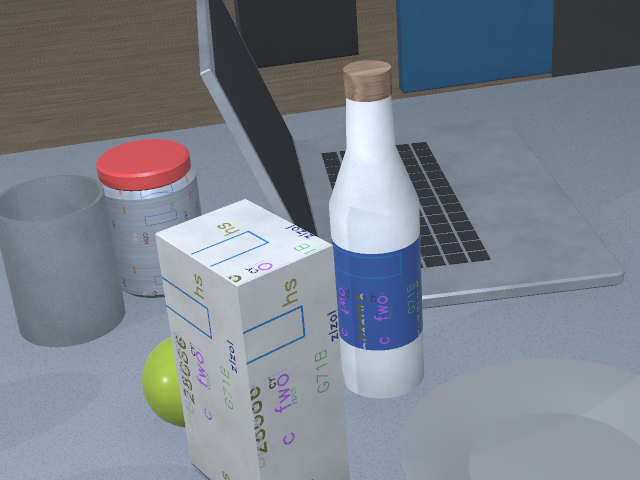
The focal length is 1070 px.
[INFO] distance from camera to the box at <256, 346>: 57.6 cm
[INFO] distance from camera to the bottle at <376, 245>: 69.1 cm
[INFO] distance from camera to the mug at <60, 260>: 80.2 cm
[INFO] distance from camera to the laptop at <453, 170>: 105.2 cm
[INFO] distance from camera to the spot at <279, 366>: 59.2 cm
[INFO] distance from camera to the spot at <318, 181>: 105.1 cm
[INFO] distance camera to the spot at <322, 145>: 113.2 cm
